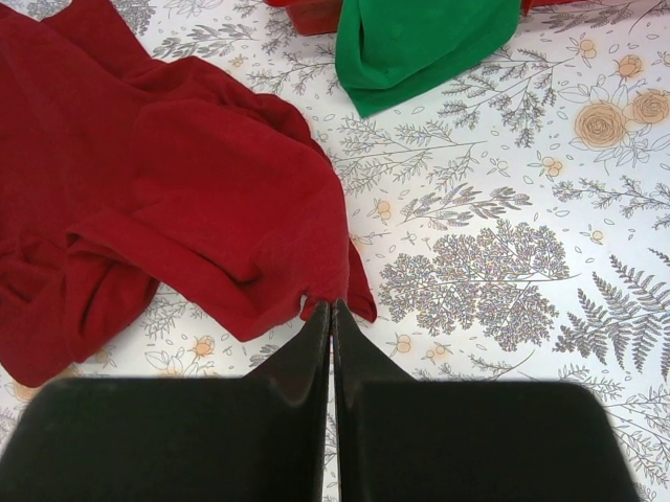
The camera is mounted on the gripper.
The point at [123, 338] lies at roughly 384 millimetres from the camera.
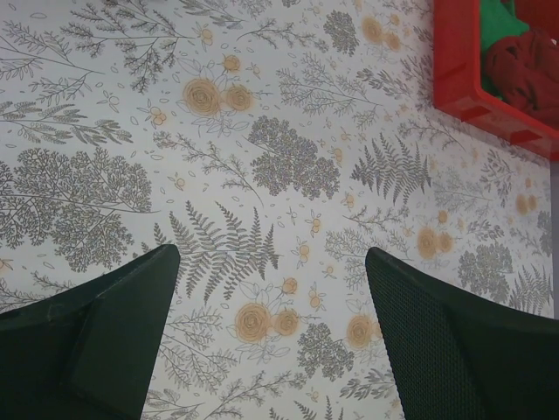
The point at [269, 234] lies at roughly 372 millimetres from the camera.
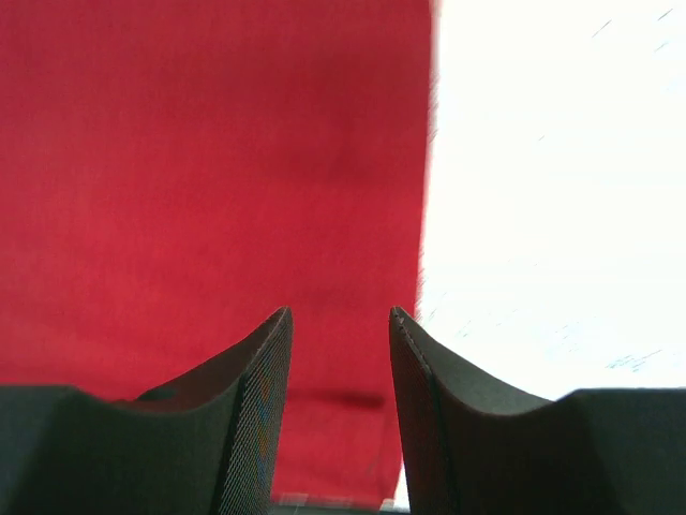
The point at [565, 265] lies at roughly 255 millimetres from the camera.
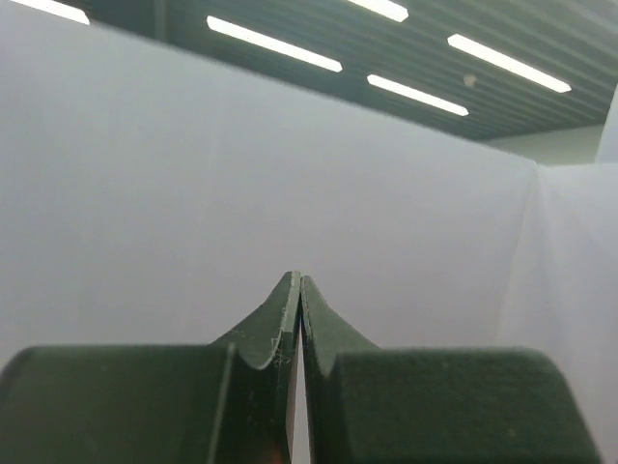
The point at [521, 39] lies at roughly 2525 millimetres from the camera.
